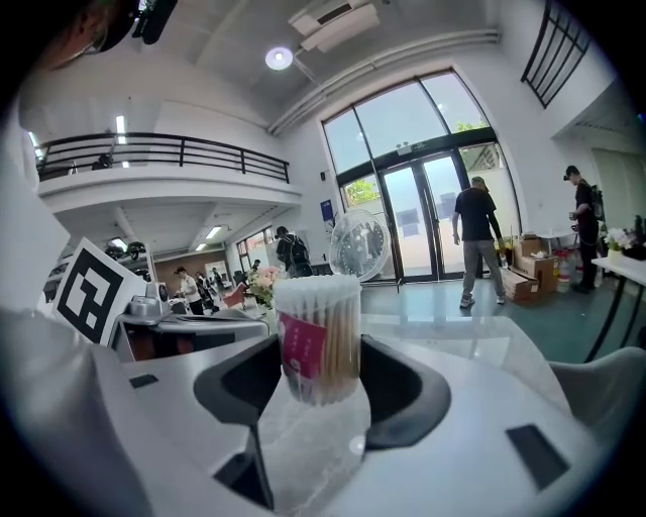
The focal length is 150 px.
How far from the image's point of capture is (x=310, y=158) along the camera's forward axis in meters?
3.31

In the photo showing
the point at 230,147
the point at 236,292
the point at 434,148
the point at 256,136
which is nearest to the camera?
the point at 434,148

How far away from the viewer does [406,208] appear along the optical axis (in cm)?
266.7

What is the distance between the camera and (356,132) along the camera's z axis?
2.82 m

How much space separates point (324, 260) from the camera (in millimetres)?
3648

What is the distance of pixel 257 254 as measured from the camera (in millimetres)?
5355

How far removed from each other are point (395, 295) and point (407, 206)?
1.72 m

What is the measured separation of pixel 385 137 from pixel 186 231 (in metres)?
5.72

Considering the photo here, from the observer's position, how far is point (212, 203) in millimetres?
2666

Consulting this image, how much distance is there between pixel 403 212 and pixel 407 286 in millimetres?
1452

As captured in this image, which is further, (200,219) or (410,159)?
(200,219)

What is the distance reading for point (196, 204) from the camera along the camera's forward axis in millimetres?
2531

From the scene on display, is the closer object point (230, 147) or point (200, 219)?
point (230, 147)

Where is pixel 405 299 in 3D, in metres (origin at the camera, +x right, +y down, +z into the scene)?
(1.341, 0.582, 2.248)

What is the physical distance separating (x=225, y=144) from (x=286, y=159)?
1736 millimetres

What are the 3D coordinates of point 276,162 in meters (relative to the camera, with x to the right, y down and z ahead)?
(-1.175, -2.594, 3.403)

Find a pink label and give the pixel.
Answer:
(301,349)

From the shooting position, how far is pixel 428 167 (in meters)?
2.26
